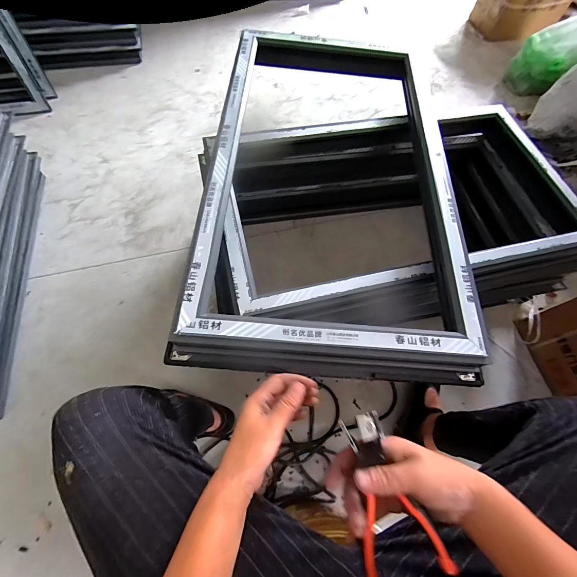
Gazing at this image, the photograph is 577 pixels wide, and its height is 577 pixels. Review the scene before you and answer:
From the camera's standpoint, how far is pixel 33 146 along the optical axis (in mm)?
1232

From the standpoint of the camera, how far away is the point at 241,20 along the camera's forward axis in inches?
67.05

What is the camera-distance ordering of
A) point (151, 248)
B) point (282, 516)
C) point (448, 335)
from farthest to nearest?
point (151, 248)
point (448, 335)
point (282, 516)

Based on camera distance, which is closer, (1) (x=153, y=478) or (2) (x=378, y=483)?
(2) (x=378, y=483)

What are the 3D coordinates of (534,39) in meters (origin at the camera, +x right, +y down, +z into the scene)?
(1.207, -1.222, 1.445)

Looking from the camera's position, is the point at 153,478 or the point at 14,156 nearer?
the point at 153,478

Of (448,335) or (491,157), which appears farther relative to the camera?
(491,157)

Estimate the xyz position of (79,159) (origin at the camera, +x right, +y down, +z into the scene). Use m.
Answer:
(-0.855, -0.527, 1.204)

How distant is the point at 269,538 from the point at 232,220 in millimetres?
533

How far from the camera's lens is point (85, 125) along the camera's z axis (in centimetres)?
130.7

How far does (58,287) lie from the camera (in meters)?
0.934

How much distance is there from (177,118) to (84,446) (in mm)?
1418

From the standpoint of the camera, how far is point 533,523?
27.3cm

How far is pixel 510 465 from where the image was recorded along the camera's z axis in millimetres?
386

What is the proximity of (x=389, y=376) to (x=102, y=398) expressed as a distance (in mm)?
434

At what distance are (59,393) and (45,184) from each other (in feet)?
2.617

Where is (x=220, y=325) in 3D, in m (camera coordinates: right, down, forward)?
(-0.104, 0.057, 0.454)

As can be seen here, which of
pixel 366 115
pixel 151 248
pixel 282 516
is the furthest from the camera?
pixel 366 115

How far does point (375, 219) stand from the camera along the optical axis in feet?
3.814

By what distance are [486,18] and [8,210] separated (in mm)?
2484

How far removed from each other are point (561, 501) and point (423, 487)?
0.734 ft

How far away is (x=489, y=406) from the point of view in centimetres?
90.6

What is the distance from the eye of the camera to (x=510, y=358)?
94.0 cm
